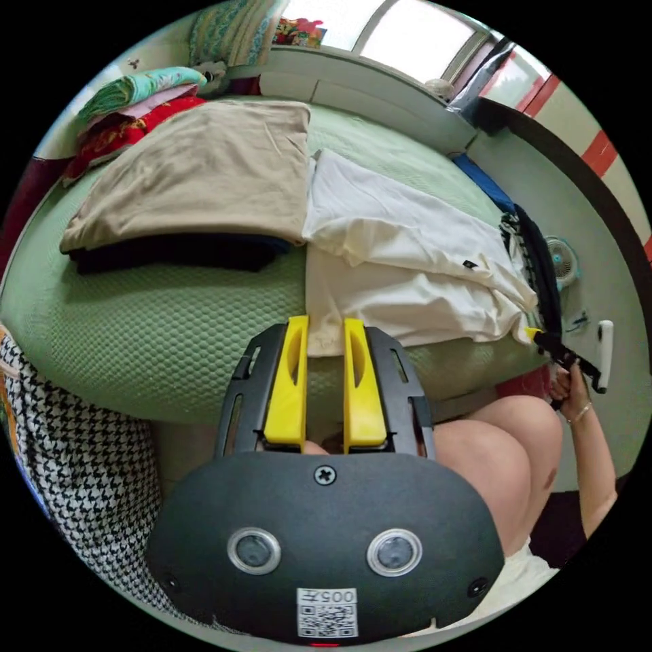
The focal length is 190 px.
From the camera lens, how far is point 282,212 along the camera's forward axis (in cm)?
15.0

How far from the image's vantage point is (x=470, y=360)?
0.214 meters

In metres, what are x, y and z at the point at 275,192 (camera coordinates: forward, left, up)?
(0.151, 0.052, 0.133)

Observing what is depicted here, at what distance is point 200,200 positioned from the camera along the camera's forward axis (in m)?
0.120

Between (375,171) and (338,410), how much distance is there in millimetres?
410

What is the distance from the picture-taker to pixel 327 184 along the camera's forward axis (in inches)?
8.09

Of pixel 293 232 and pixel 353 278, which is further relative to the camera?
pixel 353 278

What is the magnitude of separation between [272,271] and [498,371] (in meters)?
0.384

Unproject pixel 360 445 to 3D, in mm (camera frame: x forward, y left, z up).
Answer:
(63, -12, -42)

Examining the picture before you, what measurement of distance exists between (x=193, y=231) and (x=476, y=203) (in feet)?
2.681

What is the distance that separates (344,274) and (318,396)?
0.114 metres

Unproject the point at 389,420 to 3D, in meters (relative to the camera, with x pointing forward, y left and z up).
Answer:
(0.068, -0.023, -0.035)

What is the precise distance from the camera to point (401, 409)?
0.071 meters

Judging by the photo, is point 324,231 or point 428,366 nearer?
point 324,231

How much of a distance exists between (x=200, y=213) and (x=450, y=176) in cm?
89.6

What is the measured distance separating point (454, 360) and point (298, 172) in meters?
0.283

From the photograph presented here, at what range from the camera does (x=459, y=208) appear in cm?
35.6

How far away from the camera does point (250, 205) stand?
13.9cm

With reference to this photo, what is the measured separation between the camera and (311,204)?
0.601 ft

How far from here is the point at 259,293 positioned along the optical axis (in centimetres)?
15.7

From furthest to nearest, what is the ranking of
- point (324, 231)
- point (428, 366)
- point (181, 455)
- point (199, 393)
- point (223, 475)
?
point (181, 455)
point (428, 366)
point (324, 231)
point (199, 393)
point (223, 475)

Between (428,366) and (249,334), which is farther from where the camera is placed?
(428,366)

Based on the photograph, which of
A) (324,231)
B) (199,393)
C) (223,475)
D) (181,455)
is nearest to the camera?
(223,475)
